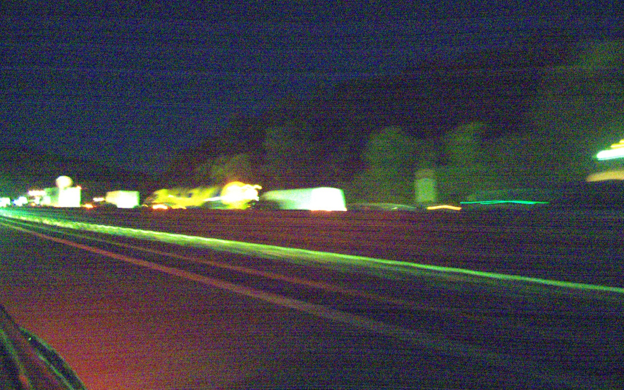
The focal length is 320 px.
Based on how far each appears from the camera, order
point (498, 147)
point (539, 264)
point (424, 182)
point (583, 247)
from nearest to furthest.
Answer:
point (583, 247)
point (539, 264)
point (498, 147)
point (424, 182)

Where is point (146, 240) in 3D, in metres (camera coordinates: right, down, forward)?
(-5.82, 1.62, 11.71)

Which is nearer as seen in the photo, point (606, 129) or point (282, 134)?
point (606, 129)

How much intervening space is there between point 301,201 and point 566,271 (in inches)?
732

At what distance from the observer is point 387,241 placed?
204 inches

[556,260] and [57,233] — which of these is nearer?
[556,260]

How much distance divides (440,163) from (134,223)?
1124 inches

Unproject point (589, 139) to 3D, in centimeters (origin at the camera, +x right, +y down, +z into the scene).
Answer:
(1866, -350, 2144)

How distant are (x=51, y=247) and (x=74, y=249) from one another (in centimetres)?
154

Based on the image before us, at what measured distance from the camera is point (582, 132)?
2170cm

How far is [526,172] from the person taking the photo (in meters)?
25.8

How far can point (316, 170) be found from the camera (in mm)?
71254

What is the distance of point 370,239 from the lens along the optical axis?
533 cm

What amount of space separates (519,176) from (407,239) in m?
25.7

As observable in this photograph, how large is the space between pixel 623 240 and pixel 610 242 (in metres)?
0.11

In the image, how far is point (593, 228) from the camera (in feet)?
11.8

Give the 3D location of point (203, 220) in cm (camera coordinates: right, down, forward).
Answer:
(-277, 69, 871)

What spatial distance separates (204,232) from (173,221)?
1.62 meters

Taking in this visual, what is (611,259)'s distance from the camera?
3.49 meters

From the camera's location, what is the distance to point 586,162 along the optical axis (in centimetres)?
2269

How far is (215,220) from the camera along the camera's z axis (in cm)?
830

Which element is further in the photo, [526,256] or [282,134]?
[282,134]

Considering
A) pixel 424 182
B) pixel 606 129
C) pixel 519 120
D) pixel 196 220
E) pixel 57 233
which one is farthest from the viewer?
pixel 519 120
